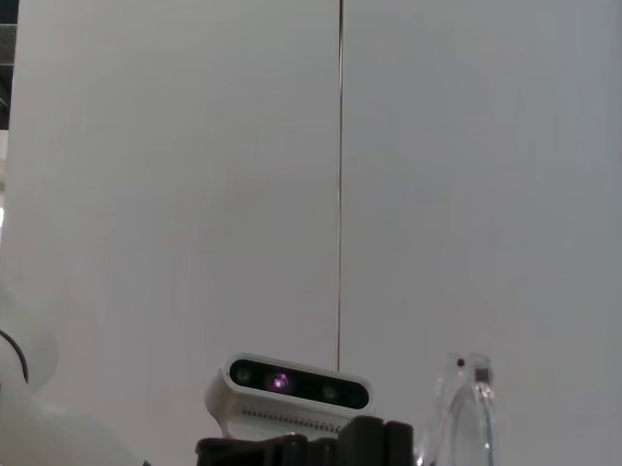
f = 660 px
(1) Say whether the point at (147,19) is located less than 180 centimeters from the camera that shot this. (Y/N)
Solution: Y.
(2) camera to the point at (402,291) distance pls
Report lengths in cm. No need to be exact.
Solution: ~84 centimeters.
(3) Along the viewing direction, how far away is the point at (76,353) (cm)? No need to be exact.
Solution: ~81 centimeters.
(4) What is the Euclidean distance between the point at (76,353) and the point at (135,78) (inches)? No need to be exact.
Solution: ~14 inches.
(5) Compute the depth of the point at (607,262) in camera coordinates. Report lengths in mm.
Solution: ~843 millimeters.
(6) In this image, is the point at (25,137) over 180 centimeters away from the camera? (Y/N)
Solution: N.
